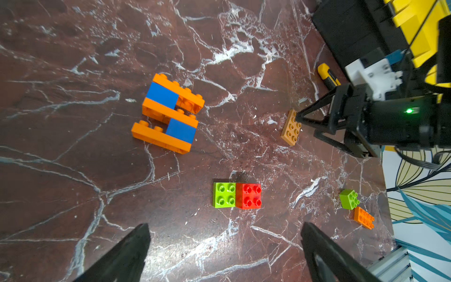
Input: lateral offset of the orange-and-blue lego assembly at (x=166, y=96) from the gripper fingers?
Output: Measured left/right from the fingertips, the orange-and-blue lego assembly at (x=166, y=96) sits 6.7 centimeters left.
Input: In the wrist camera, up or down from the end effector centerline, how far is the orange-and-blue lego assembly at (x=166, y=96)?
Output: To line the gripper up with the orange-and-blue lego assembly at (x=166, y=96) in its own frame, it must move 4.8 centimeters up.
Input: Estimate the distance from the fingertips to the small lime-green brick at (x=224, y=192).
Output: Straight-line range from the fingertips to the small lime-green brick at (x=224, y=192): 12.9 centimeters.
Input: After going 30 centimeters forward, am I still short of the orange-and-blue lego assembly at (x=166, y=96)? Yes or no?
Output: No
